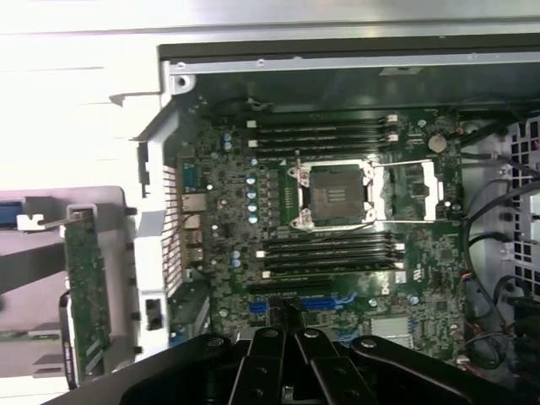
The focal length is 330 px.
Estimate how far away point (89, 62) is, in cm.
36.5
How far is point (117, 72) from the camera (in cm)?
20.3
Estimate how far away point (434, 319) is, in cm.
36.9
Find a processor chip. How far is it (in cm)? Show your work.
Pixel: (336, 191)
Endpoints: (311, 195), (364, 192)
Apparent span = sqrt((364 - 311)**2 + (195 - 192)**2) = 53 px
True span ~ 5.8 cm
Depth = focal length * true span / apparent span = 330 * 5.8 / 53 = 36.1 cm
